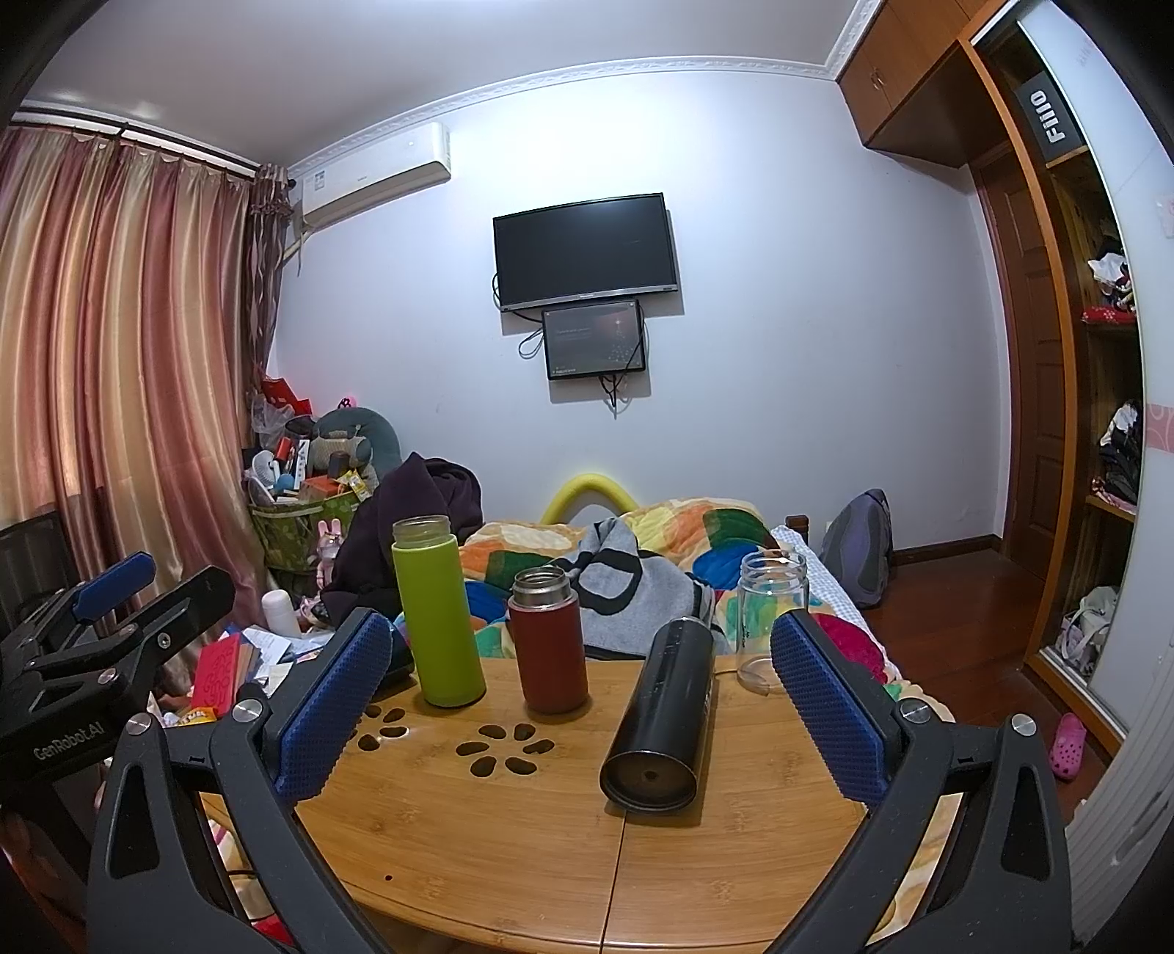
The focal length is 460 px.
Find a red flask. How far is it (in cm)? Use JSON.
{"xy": [549, 643], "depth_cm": 36.3}
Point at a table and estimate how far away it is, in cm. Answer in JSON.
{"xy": [588, 867], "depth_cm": 20.0}
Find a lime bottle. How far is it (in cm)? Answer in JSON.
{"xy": [437, 617], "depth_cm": 38.1}
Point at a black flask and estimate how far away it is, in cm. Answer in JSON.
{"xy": [661, 723], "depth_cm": 26.1}
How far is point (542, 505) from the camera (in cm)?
201.1
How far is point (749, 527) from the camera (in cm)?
99.3
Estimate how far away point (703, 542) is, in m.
0.989
